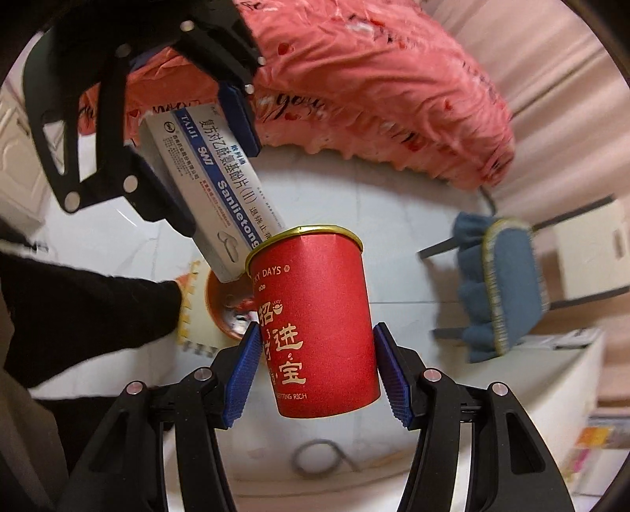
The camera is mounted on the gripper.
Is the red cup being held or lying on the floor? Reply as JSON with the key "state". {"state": "held"}
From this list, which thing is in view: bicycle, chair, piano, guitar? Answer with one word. Chair
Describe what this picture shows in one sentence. A black gripper holds a red paper cup with gold Chinese characters while another gripper holds a white and blue medicine box, in a room with a white tiled floor and red bedding.
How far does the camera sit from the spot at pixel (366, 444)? 774 mm
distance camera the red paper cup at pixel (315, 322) 92 mm
